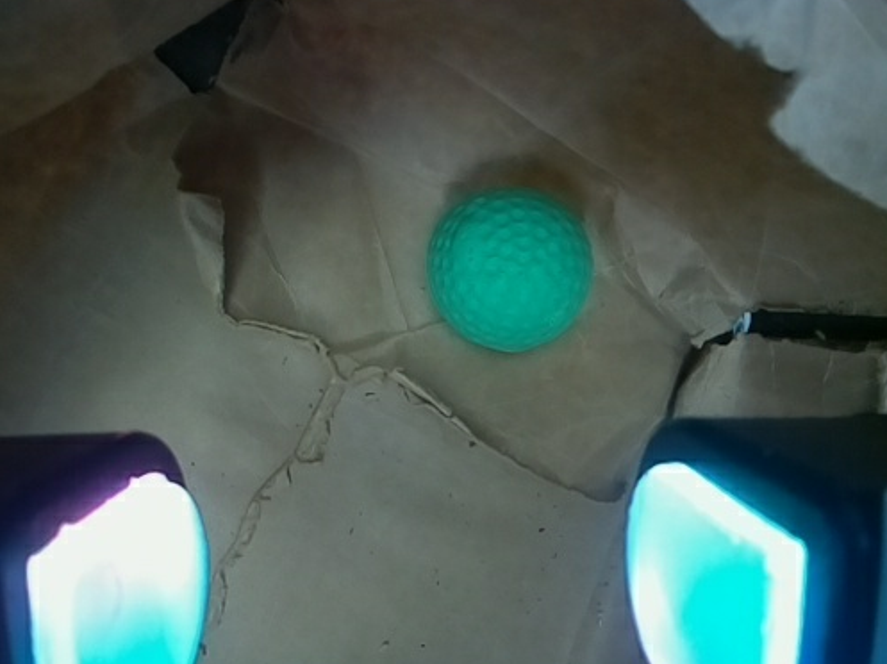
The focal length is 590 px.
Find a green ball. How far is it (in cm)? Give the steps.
Location: (509, 250)
Opposite edges: (429, 271), (591, 271)
Size in the image = 591 - 429 = 162 px
Physical size ≈ 3.8 cm
Depth = focal length * physical size / size in the image = 590 * 3.8 / 162 = 13.8 cm
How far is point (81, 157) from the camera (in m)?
0.142
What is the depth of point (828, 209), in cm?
10.9
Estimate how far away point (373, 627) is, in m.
0.145
